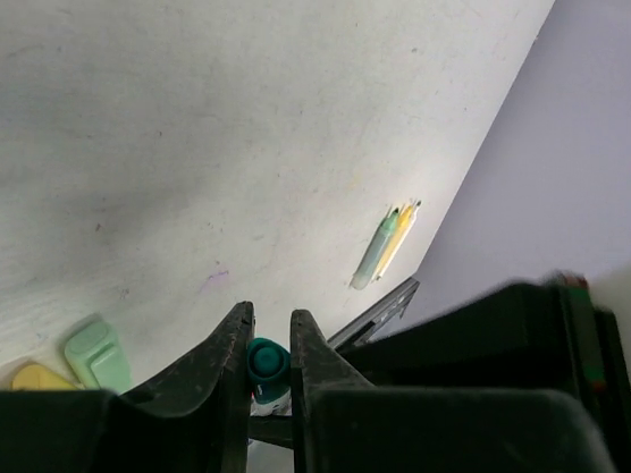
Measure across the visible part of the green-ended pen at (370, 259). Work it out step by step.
Actual size ~ 10.4 cm
Opposite edges: (356, 289), (396, 208)
Size in the image = sqrt((396 - 356)**2 + (289 - 208)**2) = 90 px
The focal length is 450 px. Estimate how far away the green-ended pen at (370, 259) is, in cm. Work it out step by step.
Depth = focal length * actual size / size in the image = 450 * 10.4 / 90 = 52.0 cm
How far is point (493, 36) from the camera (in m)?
0.47
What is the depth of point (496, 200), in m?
0.75
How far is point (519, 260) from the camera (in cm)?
75.5
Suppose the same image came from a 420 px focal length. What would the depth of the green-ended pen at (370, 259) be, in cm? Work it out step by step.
Depth = focal length * actual size / size in the image = 420 * 10.4 / 90 = 48.5 cm
